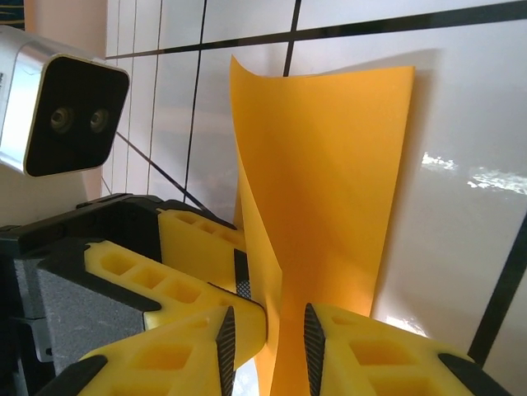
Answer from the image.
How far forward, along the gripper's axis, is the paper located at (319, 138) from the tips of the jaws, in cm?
5.1 cm
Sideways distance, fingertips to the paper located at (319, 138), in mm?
Right by 19 mm
